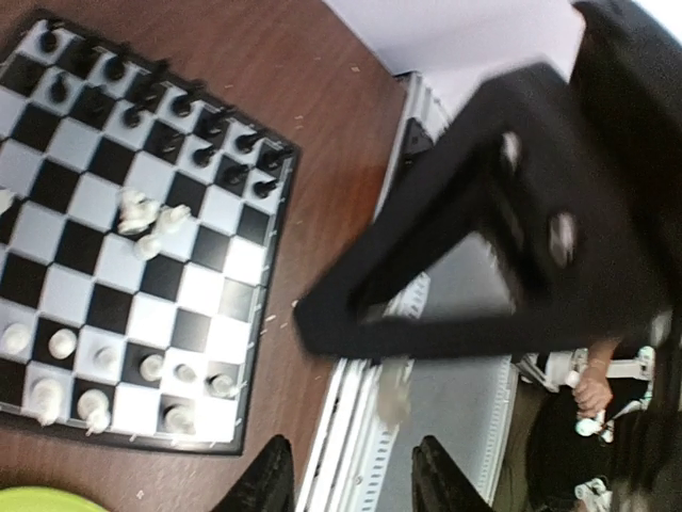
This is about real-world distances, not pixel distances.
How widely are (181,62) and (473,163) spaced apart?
29.9 centimetres

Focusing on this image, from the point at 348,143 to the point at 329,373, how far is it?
0.858 ft

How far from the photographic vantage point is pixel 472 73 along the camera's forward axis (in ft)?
1.757

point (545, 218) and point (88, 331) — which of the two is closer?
point (545, 218)

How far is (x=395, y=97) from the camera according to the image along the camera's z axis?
0.499 meters

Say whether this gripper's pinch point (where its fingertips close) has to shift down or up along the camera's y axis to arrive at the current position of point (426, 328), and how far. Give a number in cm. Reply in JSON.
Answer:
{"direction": "up", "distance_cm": 4.0}

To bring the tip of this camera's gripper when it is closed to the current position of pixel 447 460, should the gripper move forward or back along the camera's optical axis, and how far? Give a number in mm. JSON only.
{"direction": "back", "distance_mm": 17}

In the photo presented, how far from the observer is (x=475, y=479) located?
22.61 inches

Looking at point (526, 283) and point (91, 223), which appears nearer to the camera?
point (526, 283)

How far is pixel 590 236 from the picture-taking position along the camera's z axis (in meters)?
0.056

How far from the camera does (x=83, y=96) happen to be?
186 mm

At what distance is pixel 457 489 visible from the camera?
2.52 inches

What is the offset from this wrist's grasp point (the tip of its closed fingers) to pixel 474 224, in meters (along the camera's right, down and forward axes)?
(0.039, -0.066, 0.018)

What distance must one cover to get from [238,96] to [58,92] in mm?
169

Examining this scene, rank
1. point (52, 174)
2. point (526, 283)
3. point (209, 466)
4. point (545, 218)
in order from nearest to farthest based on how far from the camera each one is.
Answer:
point (545, 218) < point (526, 283) < point (52, 174) < point (209, 466)

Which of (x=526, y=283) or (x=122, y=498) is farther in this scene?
(x=122, y=498)

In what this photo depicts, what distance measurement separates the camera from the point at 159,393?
215 millimetres

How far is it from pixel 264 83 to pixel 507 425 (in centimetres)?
79.0

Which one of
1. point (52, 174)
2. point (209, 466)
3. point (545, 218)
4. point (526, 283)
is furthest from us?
point (209, 466)

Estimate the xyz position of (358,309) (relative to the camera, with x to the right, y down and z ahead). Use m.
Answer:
(0.002, 0.010, 0.084)

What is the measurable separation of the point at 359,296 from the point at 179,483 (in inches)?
10.11

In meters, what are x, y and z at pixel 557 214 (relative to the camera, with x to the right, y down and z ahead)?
(0.040, -0.010, 0.062)

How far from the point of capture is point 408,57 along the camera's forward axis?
0.522 meters

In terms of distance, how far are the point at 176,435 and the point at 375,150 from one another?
387 millimetres

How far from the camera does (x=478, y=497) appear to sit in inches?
2.39

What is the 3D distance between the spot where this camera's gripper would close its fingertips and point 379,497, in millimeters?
374

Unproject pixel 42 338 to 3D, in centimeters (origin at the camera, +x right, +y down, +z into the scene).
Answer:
(-19.0, 4.5, 16.2)
